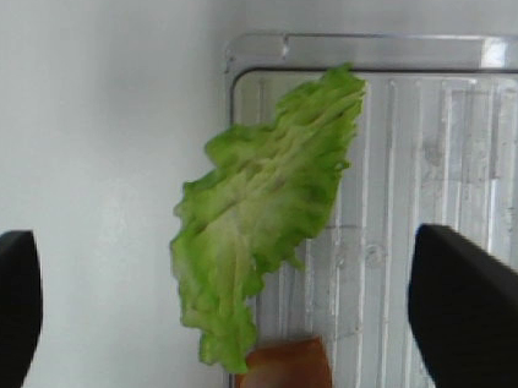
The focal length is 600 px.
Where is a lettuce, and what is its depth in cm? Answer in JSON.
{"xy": [266, 198], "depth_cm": 23.1}
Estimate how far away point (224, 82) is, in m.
0.250
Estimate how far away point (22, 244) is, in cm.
10.9
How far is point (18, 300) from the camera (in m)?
0.107
